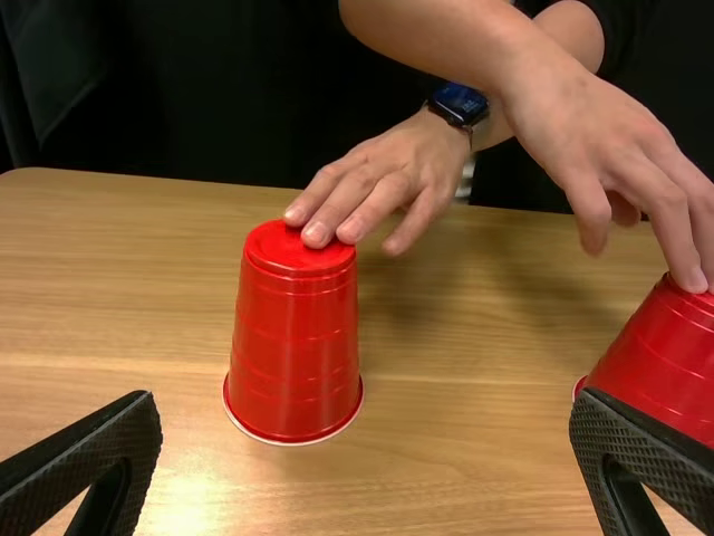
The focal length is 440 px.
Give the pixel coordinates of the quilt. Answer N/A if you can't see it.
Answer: N/A
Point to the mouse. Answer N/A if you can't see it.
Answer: N/A
